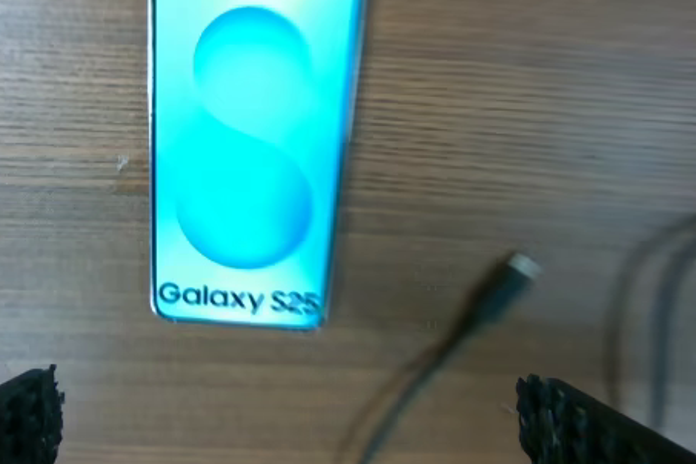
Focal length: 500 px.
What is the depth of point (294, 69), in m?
0.175
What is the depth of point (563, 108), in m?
0.192
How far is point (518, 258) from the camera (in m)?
0.211
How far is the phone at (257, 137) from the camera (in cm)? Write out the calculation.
Physical size ≈ 7.2 cm
Opposite edges: (151, 137), (348, 137)
Size in the image = 348 - 151 = 197 px
Distance = focal length * physical size / size in the image = 500 * 7.2 / 197 = 18.3 cm
